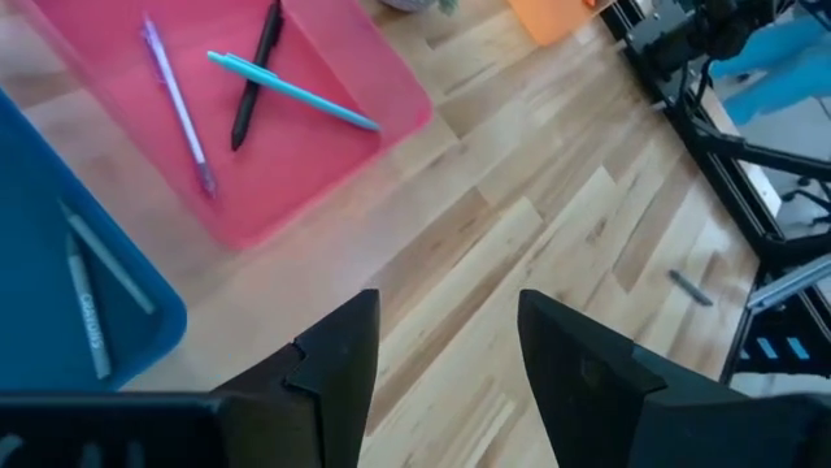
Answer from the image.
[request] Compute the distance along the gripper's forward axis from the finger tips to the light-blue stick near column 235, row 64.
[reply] ~9.5 in.
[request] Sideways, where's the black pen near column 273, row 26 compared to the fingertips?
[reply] Left 5.2 in.
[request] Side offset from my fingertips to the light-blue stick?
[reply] Left 5.8 in.
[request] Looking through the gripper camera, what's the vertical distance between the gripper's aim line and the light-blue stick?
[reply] Up 2.8 in.
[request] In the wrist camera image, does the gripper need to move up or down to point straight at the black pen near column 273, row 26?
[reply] Up.
